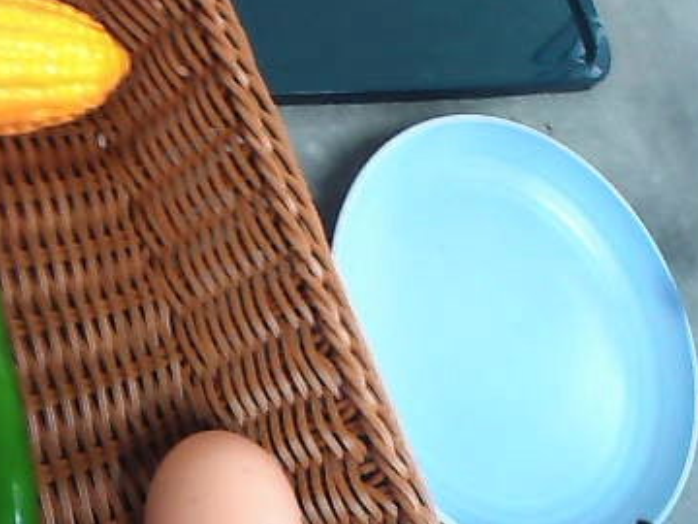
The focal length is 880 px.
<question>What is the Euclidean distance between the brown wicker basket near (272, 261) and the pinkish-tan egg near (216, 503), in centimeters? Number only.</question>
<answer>7.8</answer>
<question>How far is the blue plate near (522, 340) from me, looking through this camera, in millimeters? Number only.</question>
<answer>398</answer>
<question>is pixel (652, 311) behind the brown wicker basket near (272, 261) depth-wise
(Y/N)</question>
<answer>Y.</answer>
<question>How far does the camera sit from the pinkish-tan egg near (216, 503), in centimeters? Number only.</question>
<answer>25.5</answer>
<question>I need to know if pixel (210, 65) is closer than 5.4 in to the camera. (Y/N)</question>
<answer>N.</answer>
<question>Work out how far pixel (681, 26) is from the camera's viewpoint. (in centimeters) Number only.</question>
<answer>56.4</answer>
